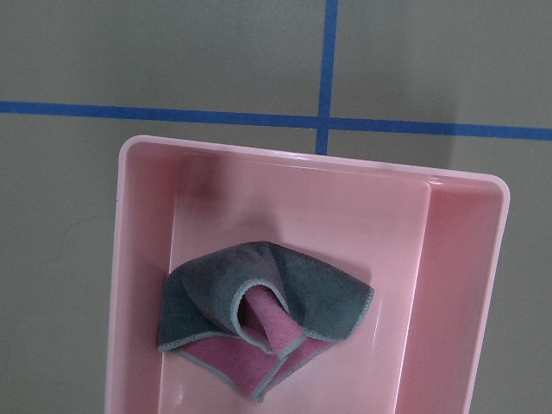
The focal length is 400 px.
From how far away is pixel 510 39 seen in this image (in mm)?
333

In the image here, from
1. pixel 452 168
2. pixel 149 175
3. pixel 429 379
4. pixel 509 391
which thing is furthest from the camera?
pixel 509 391

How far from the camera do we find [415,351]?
13.90 inches

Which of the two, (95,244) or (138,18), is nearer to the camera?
(138,18)

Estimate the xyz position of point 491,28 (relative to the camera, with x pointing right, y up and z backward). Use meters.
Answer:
(0.179, 0.148, -0.332)

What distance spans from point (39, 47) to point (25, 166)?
10.3 cm

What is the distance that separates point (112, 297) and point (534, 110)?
14.39 inches

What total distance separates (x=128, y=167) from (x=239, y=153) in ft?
0.235

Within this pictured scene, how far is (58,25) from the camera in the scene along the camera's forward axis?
33.8 centimetres

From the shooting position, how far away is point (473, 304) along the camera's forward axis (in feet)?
0.888

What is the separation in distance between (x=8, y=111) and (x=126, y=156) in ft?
0.595

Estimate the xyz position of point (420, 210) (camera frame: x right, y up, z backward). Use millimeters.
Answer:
(126, -4, -351)

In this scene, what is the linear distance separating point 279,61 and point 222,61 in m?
0.048

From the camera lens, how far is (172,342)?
1.159ft

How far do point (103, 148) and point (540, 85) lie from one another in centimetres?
38.1

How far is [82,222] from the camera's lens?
1.186 ft

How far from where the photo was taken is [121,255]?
260 mm

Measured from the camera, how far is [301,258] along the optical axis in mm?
348

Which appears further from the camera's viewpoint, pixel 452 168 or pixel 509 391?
pixel 509 391

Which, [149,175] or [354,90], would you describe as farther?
[354,90]

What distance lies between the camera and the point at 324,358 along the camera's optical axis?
1.223ft

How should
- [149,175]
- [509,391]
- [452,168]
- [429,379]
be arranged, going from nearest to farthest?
[149,175] < [429,379] < [452,168] < [509,391]

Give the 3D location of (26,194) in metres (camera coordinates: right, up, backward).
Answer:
(-0.226, 0.010, -0.359)
